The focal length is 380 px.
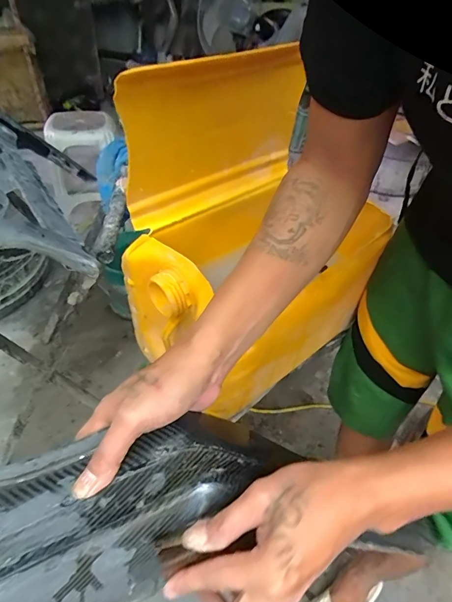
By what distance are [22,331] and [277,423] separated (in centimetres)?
103.7

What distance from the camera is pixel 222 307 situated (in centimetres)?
31.2

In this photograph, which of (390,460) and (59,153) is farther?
(59,153)

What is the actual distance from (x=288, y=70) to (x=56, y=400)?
1.100 metres

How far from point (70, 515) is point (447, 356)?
455mm

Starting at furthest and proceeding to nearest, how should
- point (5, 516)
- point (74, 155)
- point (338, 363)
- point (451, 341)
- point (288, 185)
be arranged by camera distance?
point (74, 155), point (338, 363), point (451, 341), point (288, 185), point (5, 516)

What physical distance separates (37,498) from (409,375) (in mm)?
564

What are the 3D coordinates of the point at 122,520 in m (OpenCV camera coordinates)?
(-0.078, 0.165, 0.285)

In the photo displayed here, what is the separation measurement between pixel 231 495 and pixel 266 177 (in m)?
0.556

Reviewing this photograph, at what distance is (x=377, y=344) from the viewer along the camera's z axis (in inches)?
25.07

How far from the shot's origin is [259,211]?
74.3cm

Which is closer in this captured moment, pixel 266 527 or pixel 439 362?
pixel 266 527

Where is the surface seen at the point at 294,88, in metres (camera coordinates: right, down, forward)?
(0.113, -0.354, 0.630)

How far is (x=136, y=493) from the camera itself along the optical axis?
0.289 metres

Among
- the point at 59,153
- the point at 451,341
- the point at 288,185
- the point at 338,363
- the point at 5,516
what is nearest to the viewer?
the point at 5,516

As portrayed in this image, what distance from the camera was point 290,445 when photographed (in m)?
1.204

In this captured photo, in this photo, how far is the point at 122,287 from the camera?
1.360 meters

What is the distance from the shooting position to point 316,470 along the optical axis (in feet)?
0.904

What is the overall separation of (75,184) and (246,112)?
1753 millimetres

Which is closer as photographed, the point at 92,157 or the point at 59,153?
the point at 59,153

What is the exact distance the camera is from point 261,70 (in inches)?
22.75

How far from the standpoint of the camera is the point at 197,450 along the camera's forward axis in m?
0.294

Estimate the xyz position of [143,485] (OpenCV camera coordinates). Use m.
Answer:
(-0.063, 0.140, 0.288)
